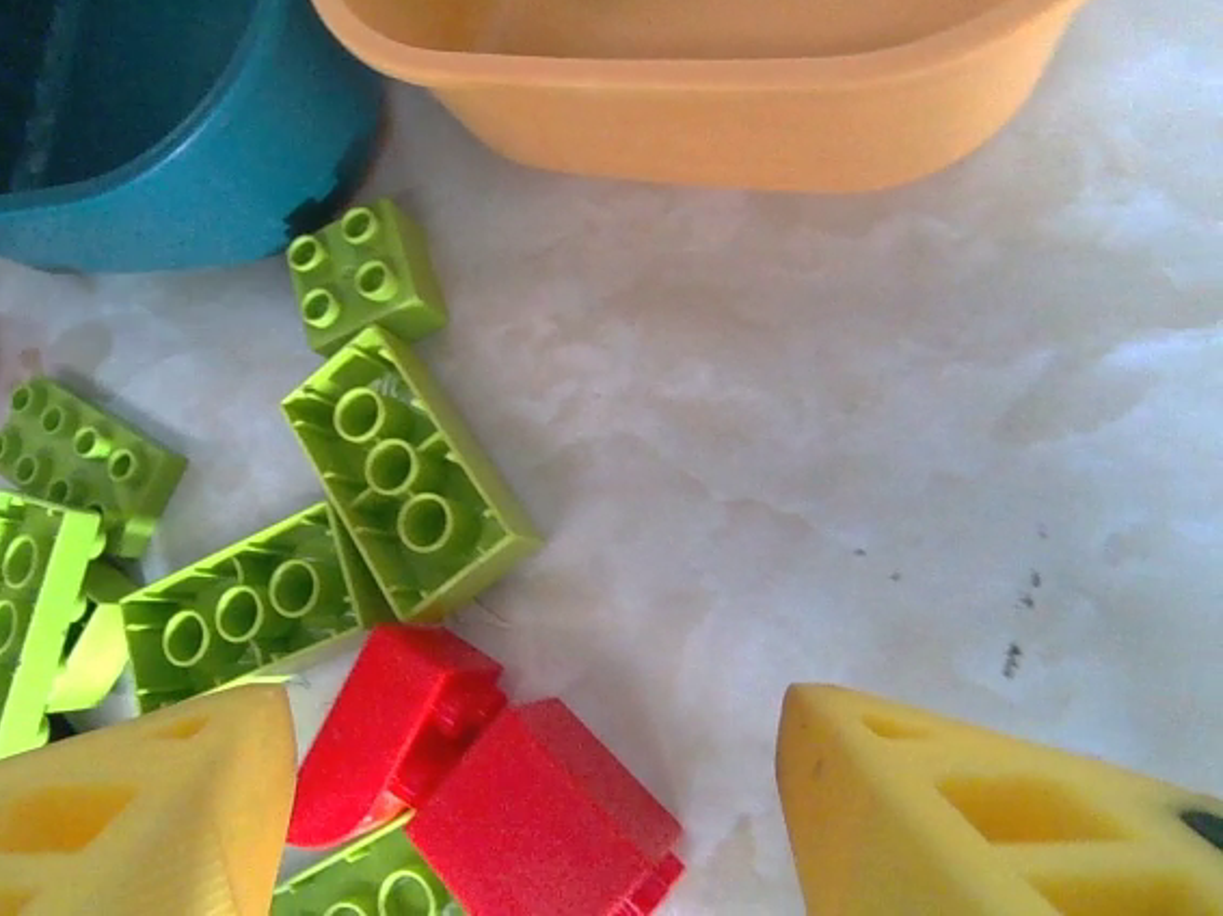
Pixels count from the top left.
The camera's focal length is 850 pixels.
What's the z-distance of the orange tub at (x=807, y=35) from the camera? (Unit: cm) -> about 20 cm
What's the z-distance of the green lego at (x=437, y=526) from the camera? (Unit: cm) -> about 19 cm
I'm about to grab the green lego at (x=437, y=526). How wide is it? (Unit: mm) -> about 35 mm
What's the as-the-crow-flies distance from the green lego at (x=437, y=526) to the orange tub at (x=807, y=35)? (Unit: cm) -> about 15 cm
